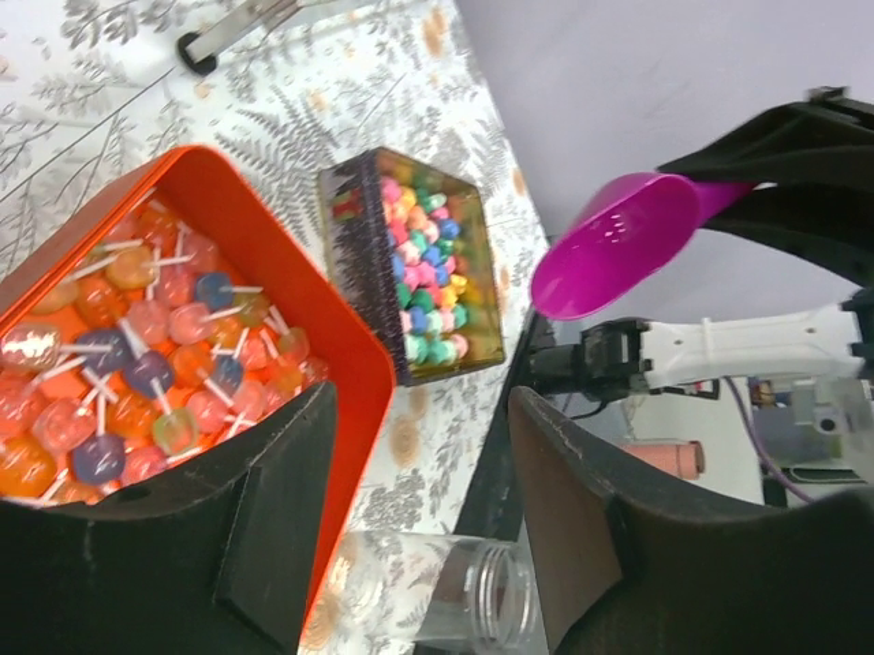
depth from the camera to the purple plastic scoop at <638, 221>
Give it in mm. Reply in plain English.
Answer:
From the viewpoint of this photo, the purple plastic scoop at <638, 221> is 283mm away.
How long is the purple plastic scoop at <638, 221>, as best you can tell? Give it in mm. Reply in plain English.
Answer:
In the real world, the longest dimension of the purple plastic scoop at <638, 221> is about 104mm.
